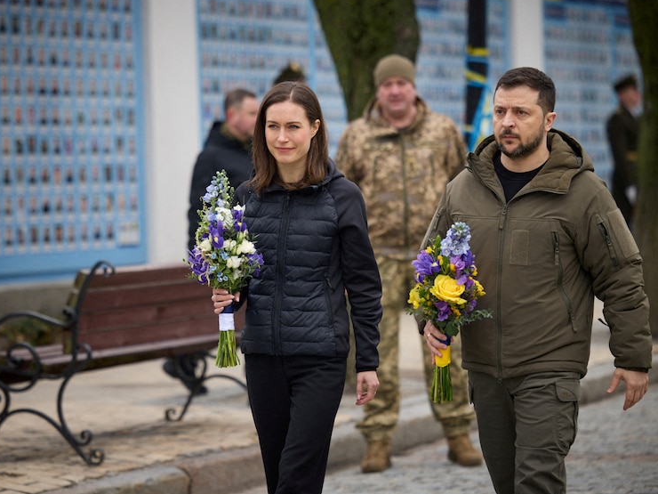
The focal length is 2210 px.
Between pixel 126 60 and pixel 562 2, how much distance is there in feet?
38.1

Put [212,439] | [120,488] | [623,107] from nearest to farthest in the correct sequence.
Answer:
[120,488], [212,439], [623,107]

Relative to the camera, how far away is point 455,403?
42.5 ft

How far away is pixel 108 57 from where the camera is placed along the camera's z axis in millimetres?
22467

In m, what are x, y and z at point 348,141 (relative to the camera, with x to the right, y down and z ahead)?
(0.11, -0.64, 13.27)

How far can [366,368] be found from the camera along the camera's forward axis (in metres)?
8.54

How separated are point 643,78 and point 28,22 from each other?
234 inches

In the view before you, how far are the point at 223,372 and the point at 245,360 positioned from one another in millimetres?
9769

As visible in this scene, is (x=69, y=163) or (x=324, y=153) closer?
(x=324, y=153)

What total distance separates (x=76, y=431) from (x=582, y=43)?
21.0 m

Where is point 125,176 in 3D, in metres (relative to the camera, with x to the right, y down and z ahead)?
(-2.10, -0.73, 22.85)

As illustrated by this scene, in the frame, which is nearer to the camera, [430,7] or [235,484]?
[235,484]

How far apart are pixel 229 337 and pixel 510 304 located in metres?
1.14

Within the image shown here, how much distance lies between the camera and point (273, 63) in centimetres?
2550

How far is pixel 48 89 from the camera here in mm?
21683

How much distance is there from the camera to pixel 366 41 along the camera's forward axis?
16.7m

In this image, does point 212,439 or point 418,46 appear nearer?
point 212,439

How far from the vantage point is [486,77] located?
56.9ft

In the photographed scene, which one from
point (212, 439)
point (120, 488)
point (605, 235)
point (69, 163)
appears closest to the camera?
point (605, 235)

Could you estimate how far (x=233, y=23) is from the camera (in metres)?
24.6

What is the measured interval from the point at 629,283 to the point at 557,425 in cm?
58

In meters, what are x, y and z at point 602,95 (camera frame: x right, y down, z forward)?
(4.27, -2.36, 34.47)

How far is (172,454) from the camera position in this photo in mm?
12310
